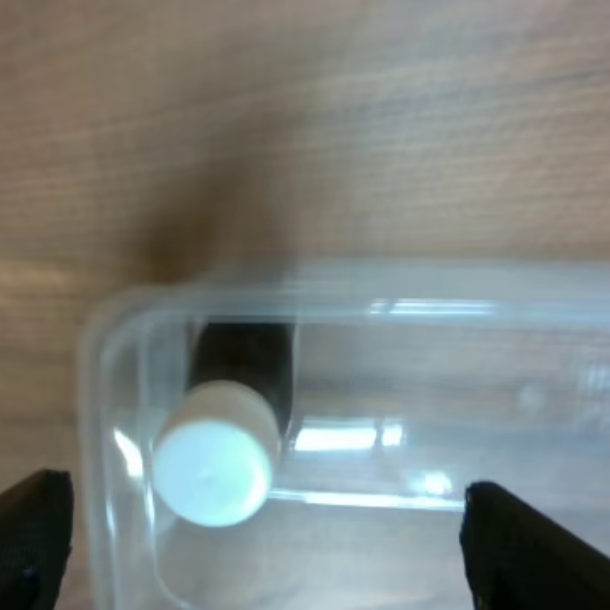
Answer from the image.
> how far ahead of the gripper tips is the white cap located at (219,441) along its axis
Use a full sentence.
In the pointing direction, the distance still to close between the jaws and the white cap located at (219,441) is 2.7 centimeters.
